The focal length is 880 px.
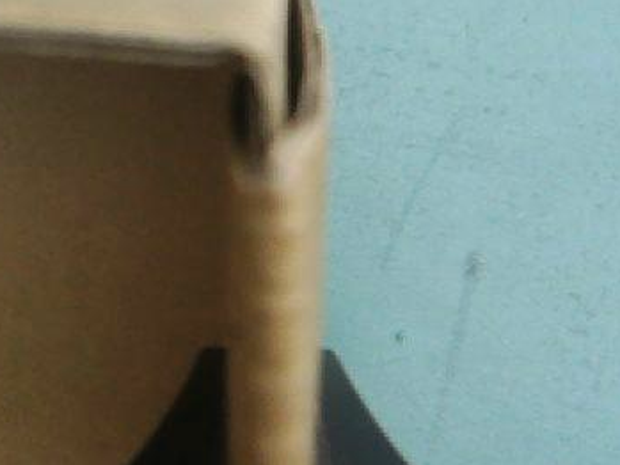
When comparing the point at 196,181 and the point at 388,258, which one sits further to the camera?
the point at 388,258

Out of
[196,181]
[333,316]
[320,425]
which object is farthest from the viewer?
[333,316]

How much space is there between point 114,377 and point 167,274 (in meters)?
0.023

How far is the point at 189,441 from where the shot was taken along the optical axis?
0.305 ft

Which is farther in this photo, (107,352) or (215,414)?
(107,352)

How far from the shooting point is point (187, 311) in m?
0.162

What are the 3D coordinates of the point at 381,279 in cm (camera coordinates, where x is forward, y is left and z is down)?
(32.7, -2.6, 1.7)

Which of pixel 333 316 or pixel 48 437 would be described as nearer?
pixel 48 437

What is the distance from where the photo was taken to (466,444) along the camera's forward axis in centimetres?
32.8

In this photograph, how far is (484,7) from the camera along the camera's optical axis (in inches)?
13.13

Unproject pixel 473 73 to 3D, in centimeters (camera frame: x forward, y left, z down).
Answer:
(33.2, -6.1, -6.0)

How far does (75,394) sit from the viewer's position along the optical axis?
167mm

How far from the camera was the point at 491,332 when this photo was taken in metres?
0.330

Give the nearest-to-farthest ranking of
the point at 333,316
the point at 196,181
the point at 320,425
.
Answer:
1. the point at 320,425
2. the point at 196,181
3. the point at 333,316

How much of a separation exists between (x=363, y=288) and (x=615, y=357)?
95 mm

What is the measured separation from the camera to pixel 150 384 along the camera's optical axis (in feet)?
0.548

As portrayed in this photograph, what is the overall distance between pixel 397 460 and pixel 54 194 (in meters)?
0.087

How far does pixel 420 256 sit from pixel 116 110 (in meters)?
0.196

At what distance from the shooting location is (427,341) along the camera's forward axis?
1.075 feet

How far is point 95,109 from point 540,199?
222mm

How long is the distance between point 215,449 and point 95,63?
79 mm

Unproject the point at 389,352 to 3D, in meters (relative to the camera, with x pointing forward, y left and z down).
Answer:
(0.326, -0.029, 0.044)

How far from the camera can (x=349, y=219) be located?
326mm
